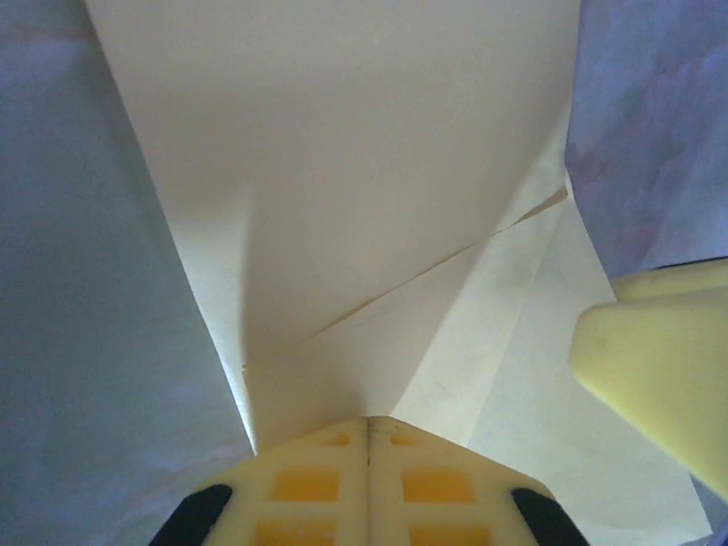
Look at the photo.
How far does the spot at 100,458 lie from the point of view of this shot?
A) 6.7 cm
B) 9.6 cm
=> A
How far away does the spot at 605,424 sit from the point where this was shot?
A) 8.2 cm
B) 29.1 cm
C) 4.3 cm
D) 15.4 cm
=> D
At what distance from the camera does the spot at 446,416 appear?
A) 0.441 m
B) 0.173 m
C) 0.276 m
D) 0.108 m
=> D
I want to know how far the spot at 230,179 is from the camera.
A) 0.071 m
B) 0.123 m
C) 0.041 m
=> A
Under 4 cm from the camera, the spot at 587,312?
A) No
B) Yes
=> A
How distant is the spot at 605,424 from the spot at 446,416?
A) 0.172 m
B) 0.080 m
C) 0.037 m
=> B
